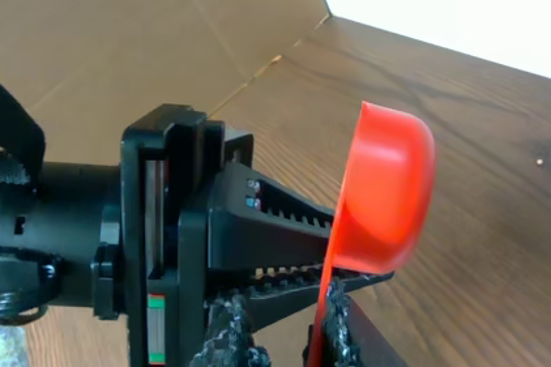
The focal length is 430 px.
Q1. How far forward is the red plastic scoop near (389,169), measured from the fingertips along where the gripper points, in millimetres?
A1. I'd say 57mm.

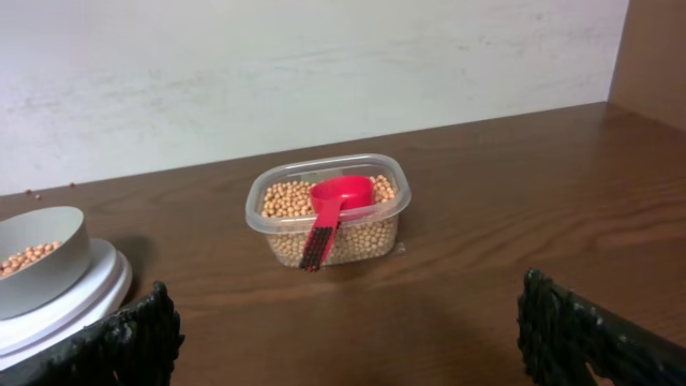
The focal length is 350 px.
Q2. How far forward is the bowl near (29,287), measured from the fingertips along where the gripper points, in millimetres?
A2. I'd say 149mm.

